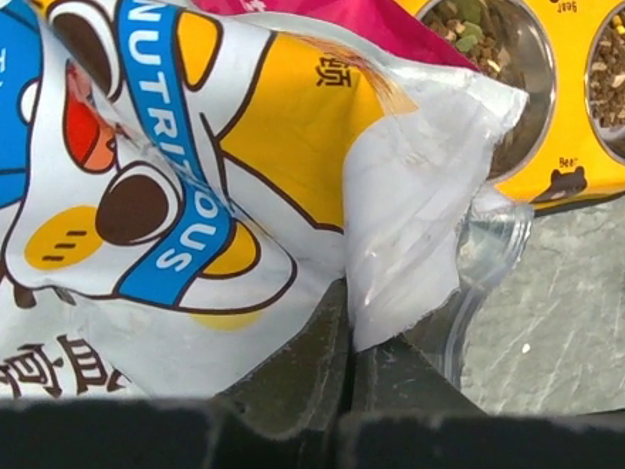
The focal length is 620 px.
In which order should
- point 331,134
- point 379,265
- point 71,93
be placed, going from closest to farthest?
point 379,265, point 331,134, point 71,93

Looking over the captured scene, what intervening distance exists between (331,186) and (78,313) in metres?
0.079

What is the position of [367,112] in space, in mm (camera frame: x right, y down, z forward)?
(12, -26, 129)

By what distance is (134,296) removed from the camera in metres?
0.167

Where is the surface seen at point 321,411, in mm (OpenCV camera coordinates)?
(1, 22, 76)

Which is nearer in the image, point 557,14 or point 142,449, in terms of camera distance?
point 142,449

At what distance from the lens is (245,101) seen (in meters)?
0.138

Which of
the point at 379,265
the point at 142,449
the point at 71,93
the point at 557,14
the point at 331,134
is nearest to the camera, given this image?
the point at 142,449

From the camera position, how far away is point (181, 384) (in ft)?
0.549

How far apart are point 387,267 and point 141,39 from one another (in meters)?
0.075

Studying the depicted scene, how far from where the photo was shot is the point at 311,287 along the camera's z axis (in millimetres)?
156

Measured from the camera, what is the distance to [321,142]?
13.8 cm

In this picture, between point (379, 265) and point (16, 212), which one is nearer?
point (379, 265)

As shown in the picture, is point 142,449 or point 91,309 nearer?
point 142,449

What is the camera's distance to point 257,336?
0.160 m

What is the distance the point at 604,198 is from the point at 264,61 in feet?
1.605

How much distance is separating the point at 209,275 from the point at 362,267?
2.35 inches

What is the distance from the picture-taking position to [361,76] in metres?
0.131

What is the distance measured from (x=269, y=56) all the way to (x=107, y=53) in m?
0.036

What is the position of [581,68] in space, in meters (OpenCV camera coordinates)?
(0.207, -0.128, 0.447)

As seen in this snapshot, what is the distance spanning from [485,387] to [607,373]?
15.5 centimetres

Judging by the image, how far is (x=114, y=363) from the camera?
17.2cm

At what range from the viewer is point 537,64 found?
1.440 feet
